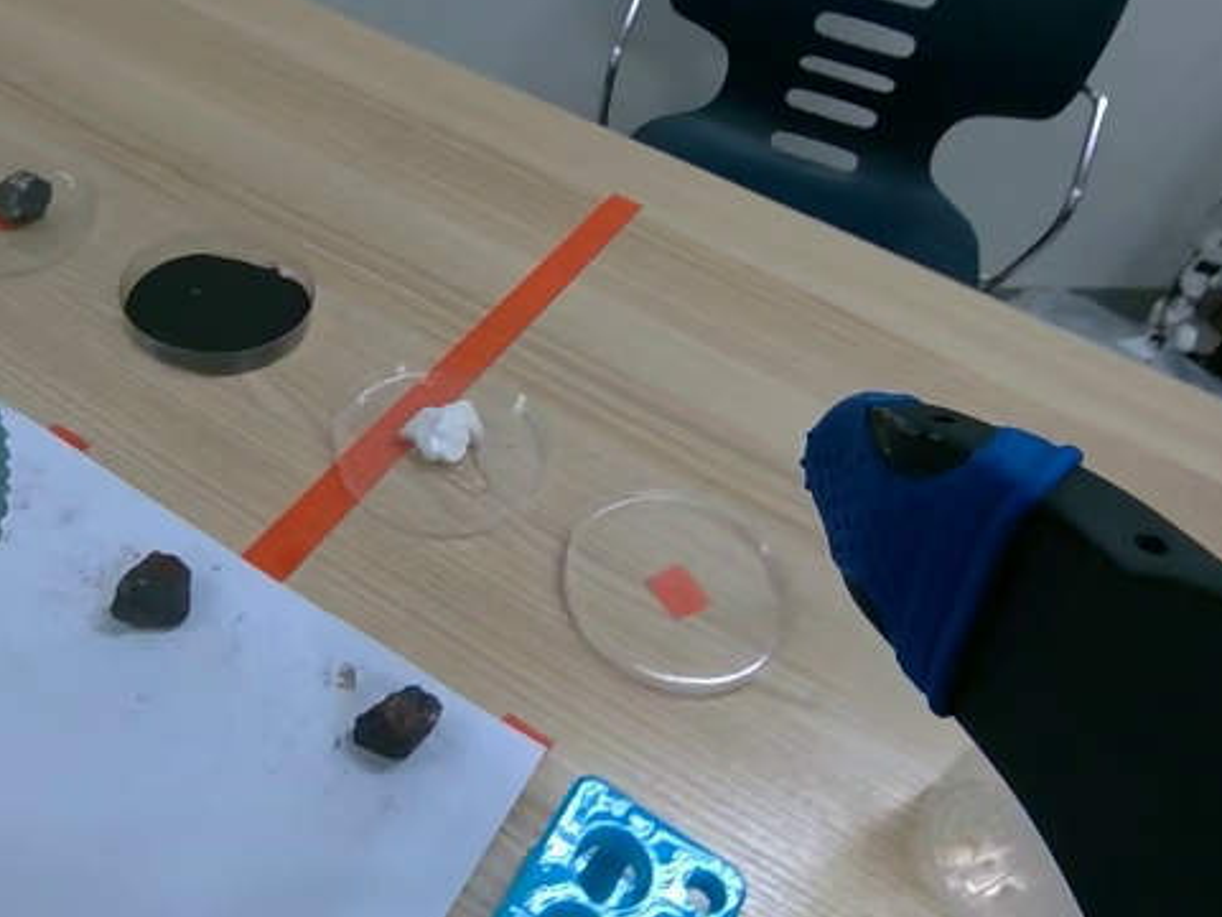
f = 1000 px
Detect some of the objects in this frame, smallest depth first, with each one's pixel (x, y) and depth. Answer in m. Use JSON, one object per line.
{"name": "dark rock", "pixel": [395, 727], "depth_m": 0.324}
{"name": "dark rock", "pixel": [156, 594], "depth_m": 0.346}
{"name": "clear petri dish", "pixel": [678, 592], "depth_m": 0.397}
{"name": "clear petri dish", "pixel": [505, 472], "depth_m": 0.427}
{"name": "petri dish with black powder", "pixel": [199, 304], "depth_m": 0.464}

